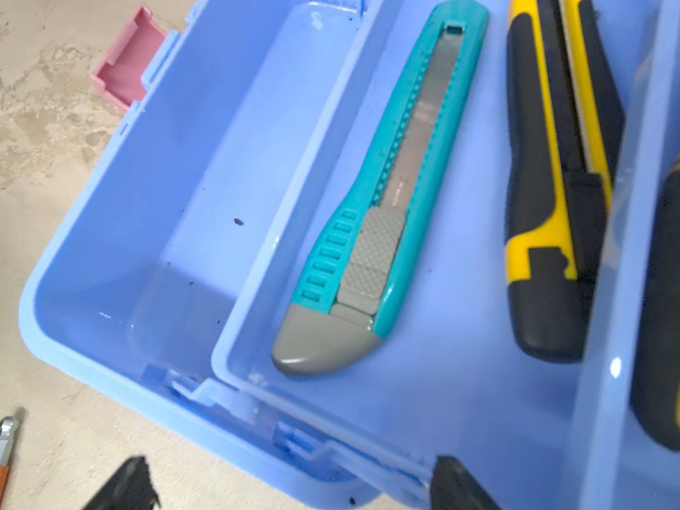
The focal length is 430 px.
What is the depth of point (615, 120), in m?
0.144
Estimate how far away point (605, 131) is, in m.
0.143
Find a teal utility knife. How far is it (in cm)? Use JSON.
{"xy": [358, 272], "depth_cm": 13.8}
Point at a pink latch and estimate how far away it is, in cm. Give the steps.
Location: (116, 78)
Edges: (109, 99), (157, 26)
Size in the image = sqrt((157 - 109)**2 + (99 - 26)**2) = 87 px
Physical size ~ 4.7 cm
Depth = focal length * physical size / size in the image = 430 * 4.7 / 87 = 23.2 cm
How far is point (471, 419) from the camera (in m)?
0.127
